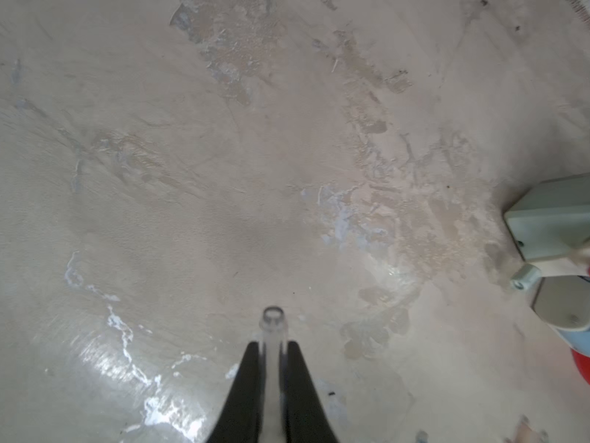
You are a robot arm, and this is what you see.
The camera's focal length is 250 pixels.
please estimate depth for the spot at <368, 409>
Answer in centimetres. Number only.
17.9
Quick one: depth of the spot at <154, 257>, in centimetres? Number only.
14.1
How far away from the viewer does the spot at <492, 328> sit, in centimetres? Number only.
22.2
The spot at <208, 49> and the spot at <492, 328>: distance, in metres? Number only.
0.299
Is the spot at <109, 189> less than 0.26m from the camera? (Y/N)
Y.
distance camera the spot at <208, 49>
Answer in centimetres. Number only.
15.9
